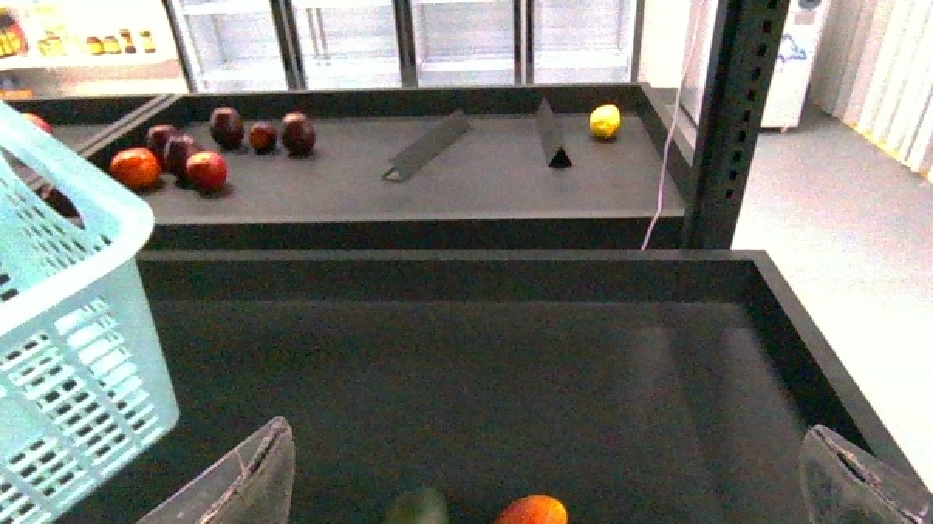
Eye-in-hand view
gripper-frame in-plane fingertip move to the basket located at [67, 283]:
left 22.0 cm, down 7.1 cm
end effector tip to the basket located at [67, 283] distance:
30.0 cm
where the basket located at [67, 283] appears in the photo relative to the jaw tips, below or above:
above
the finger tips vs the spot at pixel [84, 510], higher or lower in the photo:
higher
